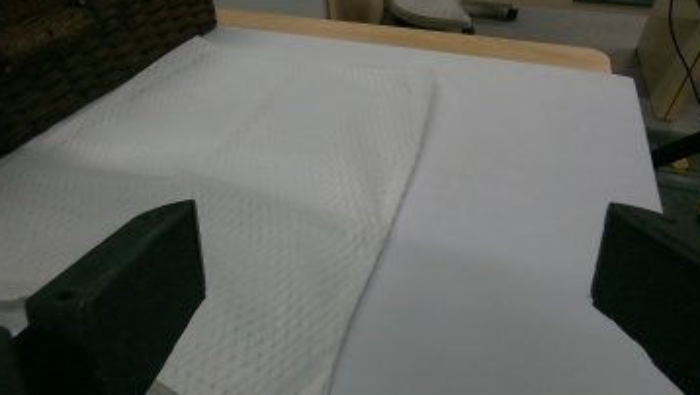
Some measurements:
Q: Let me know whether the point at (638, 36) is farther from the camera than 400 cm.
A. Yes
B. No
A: B. No
